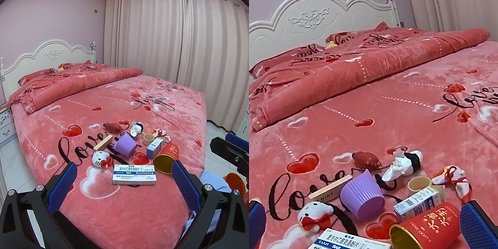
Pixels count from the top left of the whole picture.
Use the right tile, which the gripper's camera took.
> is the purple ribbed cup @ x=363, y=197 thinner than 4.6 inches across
yes
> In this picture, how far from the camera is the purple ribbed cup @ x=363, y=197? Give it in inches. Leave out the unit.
14.1
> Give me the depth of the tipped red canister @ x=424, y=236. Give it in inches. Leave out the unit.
9.7
